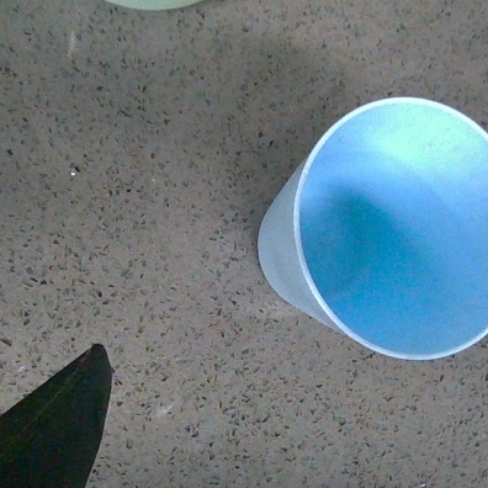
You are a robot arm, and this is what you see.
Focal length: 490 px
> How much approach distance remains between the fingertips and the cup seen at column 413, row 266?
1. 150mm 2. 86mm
2
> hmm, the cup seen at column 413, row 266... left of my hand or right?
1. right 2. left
1
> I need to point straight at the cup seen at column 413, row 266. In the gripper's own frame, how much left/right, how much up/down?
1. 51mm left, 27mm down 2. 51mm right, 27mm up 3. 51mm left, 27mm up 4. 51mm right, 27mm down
4
